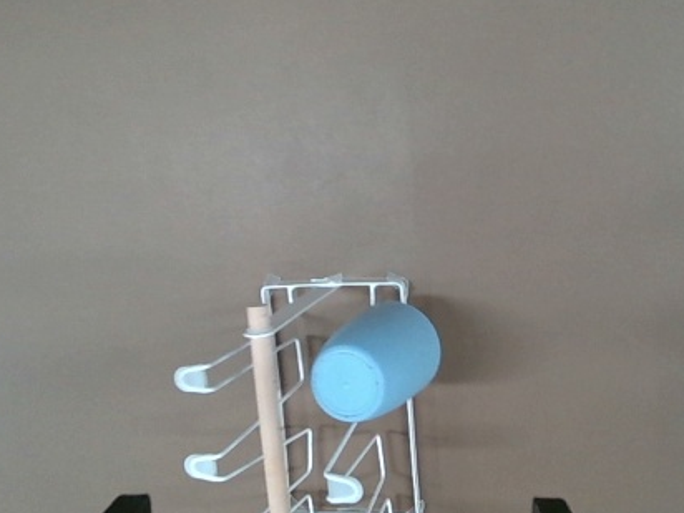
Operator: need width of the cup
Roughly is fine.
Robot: roughly 7 cm
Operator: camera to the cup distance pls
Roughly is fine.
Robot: roughly 42 cm
